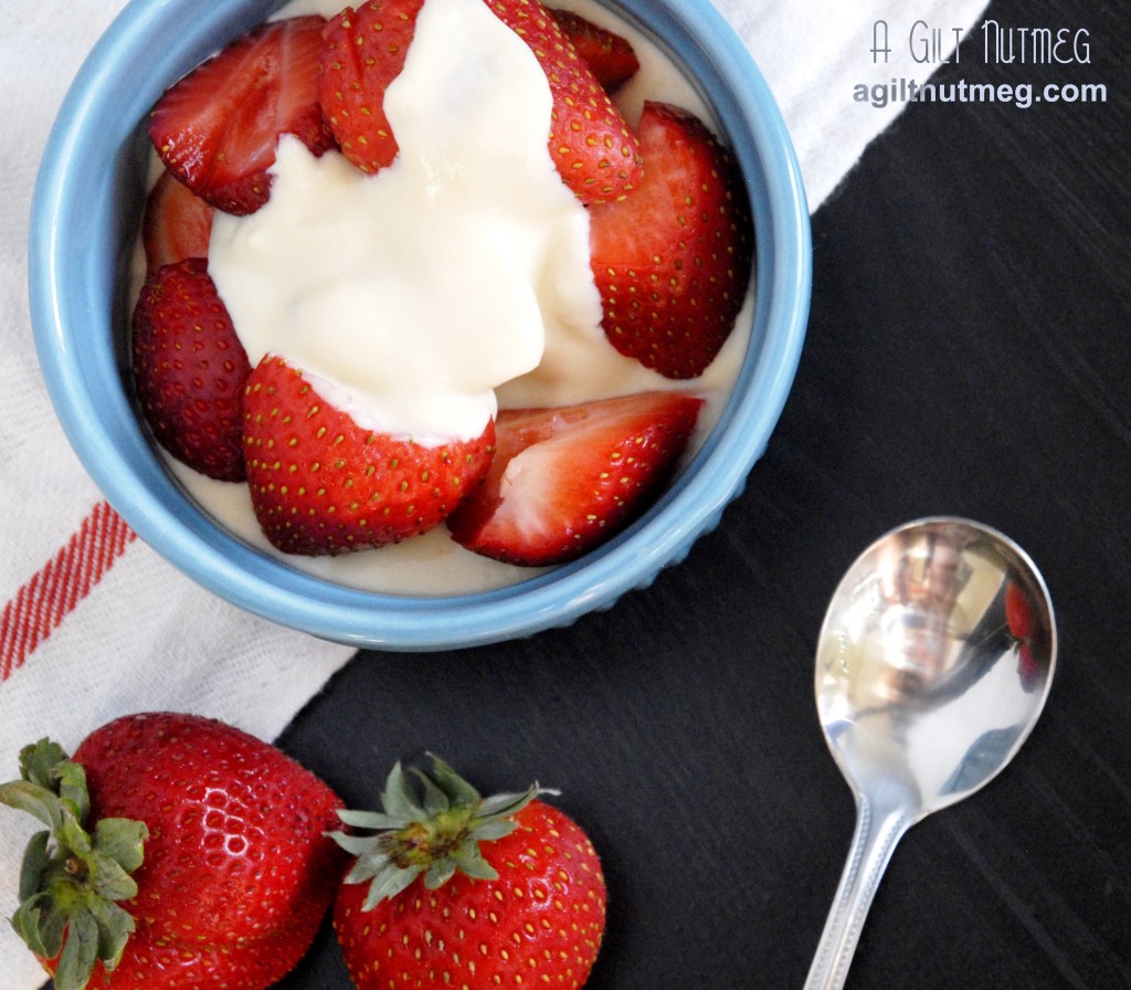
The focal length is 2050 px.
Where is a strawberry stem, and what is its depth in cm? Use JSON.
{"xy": [427, 831], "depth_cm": 25.1}
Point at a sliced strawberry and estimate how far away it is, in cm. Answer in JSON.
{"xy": [675, 248], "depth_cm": 23.4}
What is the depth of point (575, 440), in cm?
23.8
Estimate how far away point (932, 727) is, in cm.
26.1
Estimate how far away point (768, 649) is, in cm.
26.4
